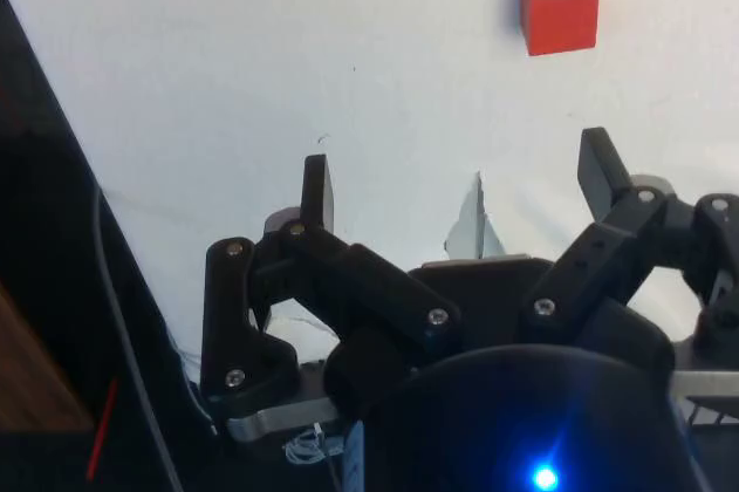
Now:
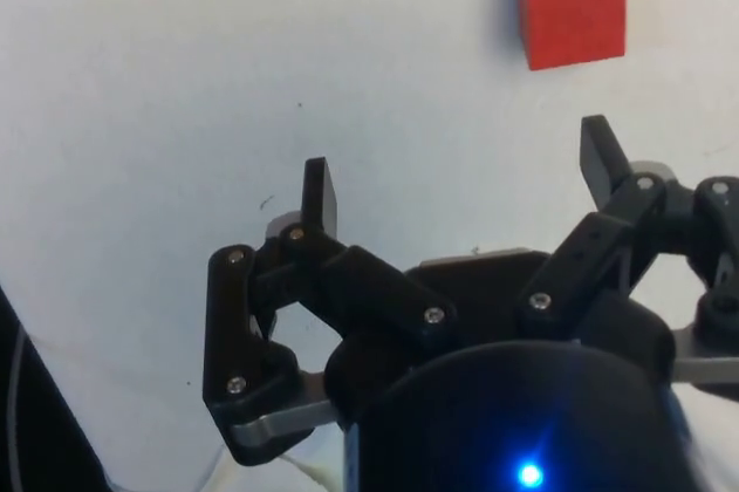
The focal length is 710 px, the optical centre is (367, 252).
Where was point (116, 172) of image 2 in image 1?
[207, 117]
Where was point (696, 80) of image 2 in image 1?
[644, 53]
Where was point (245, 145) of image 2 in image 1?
[309, 98]
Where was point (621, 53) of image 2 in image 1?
[592, 45]
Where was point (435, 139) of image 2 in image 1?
[453, 94]
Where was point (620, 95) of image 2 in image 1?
[590, 64]
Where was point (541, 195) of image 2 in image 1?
[529, 133]
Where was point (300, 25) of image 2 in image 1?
[359, 13]
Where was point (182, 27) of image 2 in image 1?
[269, 14]
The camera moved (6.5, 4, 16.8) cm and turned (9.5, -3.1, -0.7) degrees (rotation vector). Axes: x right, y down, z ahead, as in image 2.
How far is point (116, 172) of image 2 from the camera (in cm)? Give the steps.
Match in image 1: (207, 117)
Lens distortion: small
Without the rotation = (207, 117) rotated by (-9.5, 3.1, 0.7) degrees = (250, 235)
Shift in x = 250 - 116 = 134 px
Pixels from centre = 250 - 367 = -117 px
Depth = (focal length * move right - pixels from centre * move ahead) / shift = (710 * 6.5 - (-117) * 16.8) / 134 = (4615 - (-1965.6)) / 134 = 6580.6 / 134 = 49.1 cm
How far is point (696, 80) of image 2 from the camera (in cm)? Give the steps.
Match in image 1: (644, 53)
Lens distortion: small
Without the rotation = (644, 53) rotated by (-9.5, 3.1, 0.7) degrees = (681, 176)
Shift in y = 176 - 80 = 96 px
Pixels from centre = 176 - 252 = -76 px
Depth = (focal length * move down - pixels from centre * move ahead) / shift = (710 * 4 - (-76) * 16.8) / 96 = (2840 - (-1276.8)) / 96 = 4116.8 / 96 = 42.9 cm
